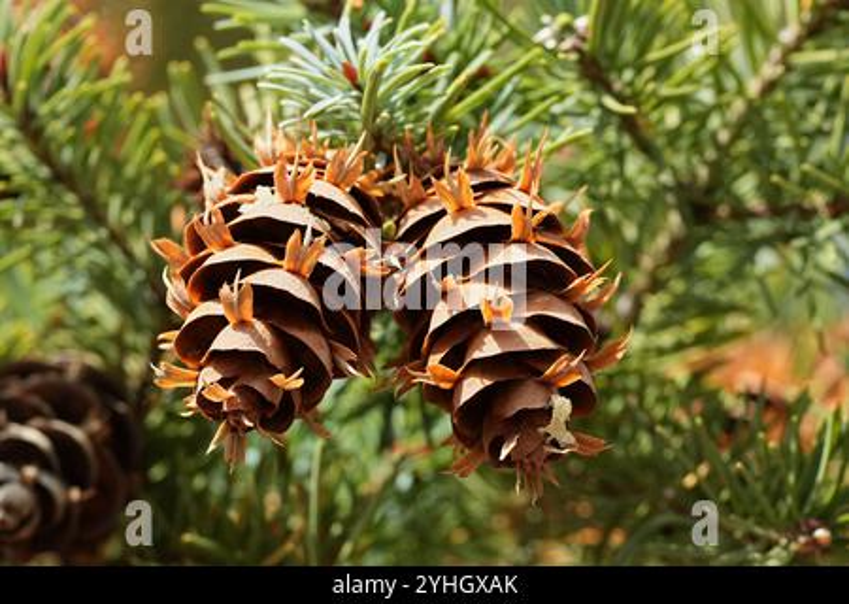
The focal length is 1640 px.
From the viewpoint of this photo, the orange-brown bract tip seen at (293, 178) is 28.7 cm away.
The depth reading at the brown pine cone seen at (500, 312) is 28.1 cm.
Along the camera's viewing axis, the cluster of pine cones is 28.6 cm out.
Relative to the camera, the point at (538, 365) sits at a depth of 28.2 cm.
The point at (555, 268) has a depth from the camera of 28.8 cm.
